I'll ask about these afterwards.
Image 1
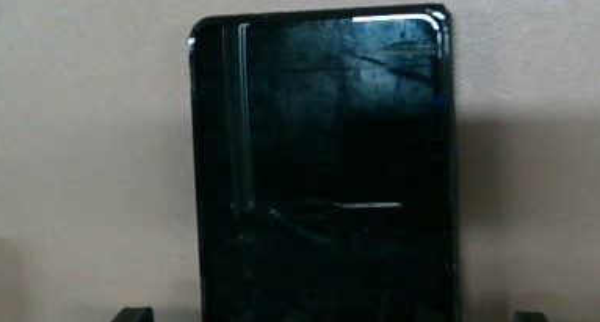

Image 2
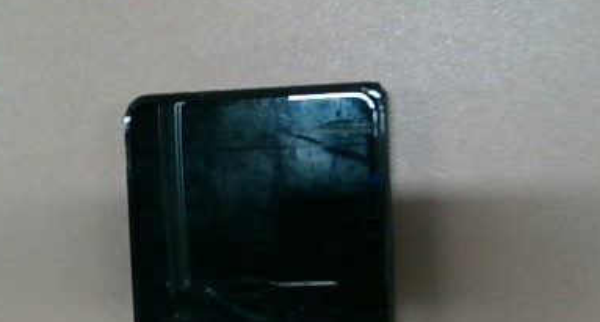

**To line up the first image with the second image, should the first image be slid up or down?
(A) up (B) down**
B

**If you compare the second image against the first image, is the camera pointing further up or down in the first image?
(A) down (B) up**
A

